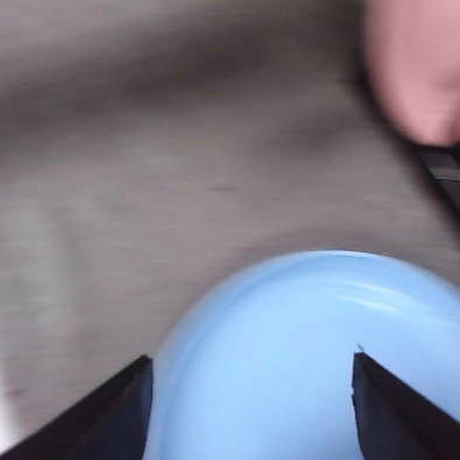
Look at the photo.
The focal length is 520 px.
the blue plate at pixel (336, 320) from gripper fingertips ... 19.2 centimeters.
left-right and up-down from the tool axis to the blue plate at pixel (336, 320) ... Right 4.9 centimeters, down 8.0 centimeters.
